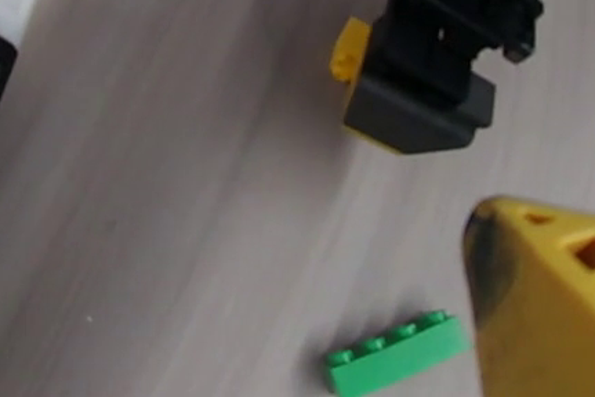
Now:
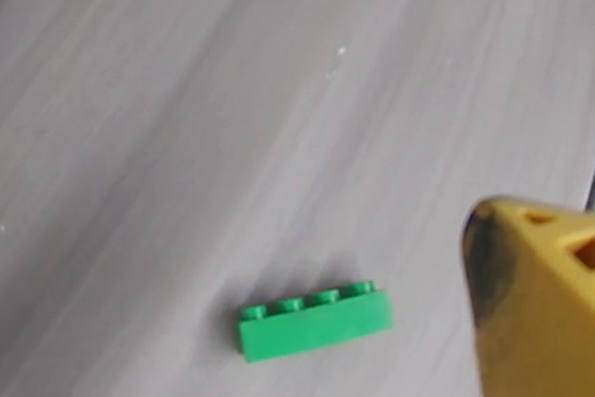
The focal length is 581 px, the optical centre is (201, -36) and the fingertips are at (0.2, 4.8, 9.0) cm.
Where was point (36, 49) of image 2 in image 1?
[93, 144]
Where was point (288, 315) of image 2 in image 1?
[373, 355]
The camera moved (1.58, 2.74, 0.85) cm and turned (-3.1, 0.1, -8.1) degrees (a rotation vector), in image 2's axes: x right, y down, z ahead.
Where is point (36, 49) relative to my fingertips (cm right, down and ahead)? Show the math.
In image 1: (93, 144)
Lens distortion: too large to triangulate
Estimated depth ≈ 29.8 cm
Right of the camera ≈ -8.8 cm
Down from the camera ≈ 4.5 cm
Offset = (right, down, depth) - fingertips = (-8.8, 4.5, 29.8) - (0.2, 4.8, 9.0) = (-9.0, -0.3, 20.8) cm
Would closing now pinch that exact spot? no
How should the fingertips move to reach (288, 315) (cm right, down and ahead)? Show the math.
In image 1: (373, 355)
Lens distortion: too large to triangulate
Estimated depth ≈ 20.3 cm
Right of the camera ≈ 3.6 cm
Down from the camera ≈ 14.5 cm
Offset = (right, down, depth) - fingertips = (3.6, 14.5, 20.3) - (0.2, 4.8, 9.0) = (3.4, 9.7, 11.3) cm
Would closing now pinch that exact spot? no
